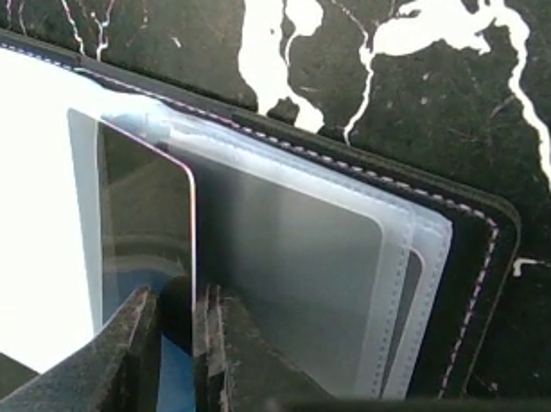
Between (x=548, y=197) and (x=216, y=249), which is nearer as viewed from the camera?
(x=548, y=197)

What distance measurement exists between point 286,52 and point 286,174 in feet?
0.074

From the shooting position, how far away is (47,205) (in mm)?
172

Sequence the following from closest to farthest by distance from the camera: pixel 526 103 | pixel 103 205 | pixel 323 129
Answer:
pixel 526 103 → pixel 323 129 → pixel 103 205

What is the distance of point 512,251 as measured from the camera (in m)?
0.121

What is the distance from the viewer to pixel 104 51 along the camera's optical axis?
0.157 meters

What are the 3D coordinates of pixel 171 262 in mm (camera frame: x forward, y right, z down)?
(155, -23, 13)

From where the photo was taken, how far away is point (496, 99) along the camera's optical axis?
0.114 metres

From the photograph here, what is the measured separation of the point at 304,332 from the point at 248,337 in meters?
0.038

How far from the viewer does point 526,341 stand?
127 mm

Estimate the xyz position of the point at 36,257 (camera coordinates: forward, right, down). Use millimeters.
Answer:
(181, -63, 13)

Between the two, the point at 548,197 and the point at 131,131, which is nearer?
the point at 548,197

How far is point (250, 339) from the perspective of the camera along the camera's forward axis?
0.109m

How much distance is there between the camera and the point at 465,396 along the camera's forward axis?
0.138 metres

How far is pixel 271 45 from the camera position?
0.133 meters

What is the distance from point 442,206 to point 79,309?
4.00 inches

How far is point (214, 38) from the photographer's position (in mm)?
139

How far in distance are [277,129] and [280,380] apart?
5.9 centimetres

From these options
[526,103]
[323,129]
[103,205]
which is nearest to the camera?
[526,103]

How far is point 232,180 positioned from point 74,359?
0.180ft

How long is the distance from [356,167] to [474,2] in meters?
0.034

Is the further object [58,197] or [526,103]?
[58,197]

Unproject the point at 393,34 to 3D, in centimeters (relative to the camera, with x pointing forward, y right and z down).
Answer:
(12.0, 1.9, -2.8)
